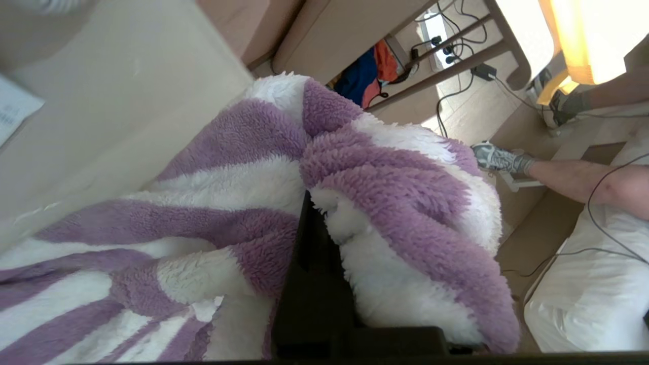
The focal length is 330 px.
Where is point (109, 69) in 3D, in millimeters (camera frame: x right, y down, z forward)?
(-164, -88, 246)

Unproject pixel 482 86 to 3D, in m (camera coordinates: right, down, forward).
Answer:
(0.703, -0.441, 1.449)

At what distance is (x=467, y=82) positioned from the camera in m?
1.417

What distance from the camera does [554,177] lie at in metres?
1.167

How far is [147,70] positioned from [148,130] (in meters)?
0.048

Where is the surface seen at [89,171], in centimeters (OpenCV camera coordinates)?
(-17.3, -1.0, 23.8)

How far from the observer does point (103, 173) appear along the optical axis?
9.46 inches

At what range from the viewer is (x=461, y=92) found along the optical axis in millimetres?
1403

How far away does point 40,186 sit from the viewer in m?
0.227

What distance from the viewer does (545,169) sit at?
1209mm

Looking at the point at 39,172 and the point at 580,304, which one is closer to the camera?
the point at 39,172

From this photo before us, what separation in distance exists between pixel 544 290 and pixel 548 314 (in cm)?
8.2

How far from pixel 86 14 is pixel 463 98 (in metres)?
1.426

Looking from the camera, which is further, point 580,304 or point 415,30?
point 415,30

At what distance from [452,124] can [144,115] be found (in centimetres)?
132.8

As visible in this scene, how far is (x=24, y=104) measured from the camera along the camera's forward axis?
8.83 inches

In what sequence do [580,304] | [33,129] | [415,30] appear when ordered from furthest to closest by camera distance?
[415,30] → [580,304] → [33,129]

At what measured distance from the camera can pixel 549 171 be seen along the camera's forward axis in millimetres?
1189

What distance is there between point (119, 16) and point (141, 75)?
46 millimetres

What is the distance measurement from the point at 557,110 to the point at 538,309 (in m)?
0.968

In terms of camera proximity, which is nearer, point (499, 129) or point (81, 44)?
point (81, 44)

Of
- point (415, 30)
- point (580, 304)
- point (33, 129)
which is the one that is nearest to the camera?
point (33, 129)

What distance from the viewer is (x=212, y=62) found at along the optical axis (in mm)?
278
